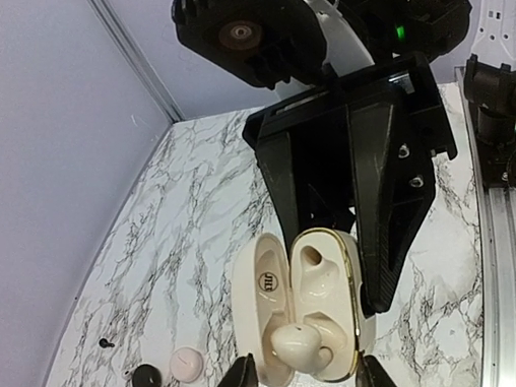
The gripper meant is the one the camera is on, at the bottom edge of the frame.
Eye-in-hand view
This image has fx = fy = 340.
Operator: Move the jaws to point at the charging case at <313, 291>: how far each way?
Robot: 2 mm to the right; 9 mm up
Operator: The charging case at <313, 291>: how far in front of the fingers, along the direction the hand points?
a: 27 mm
b: 14 mm
Robot: a
Operator: Compute the distance along the gripper's forward axis from the finger tips to the glossy black round puck at <146, 377>.
a: 197 mm
b: 96 mm
c: 137 mm
d: 283 mm
Robot: a
Operator: In the wrist cam view, is the glossy black round puck at <146, 377> up or down from where the gripper points, and by how much?
a: 318 mm down
b: 318 mm up
Robot: a
Operator: left or right of the gripper, the glossy black round puck at <146, 377>?
a: left
b: right
Robot: a
